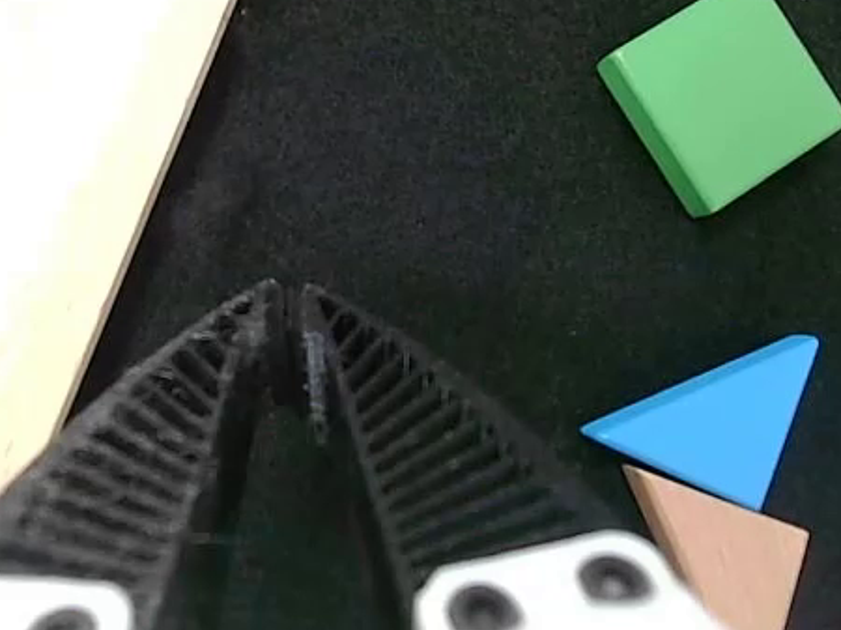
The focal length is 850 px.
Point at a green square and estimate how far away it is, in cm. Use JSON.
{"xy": [726, 98], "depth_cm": 16.2}
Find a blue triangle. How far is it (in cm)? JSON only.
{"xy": [712, 430], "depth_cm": 15.4}
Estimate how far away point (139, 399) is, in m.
0.10
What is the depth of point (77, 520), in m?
0.09
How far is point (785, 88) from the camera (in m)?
0.16
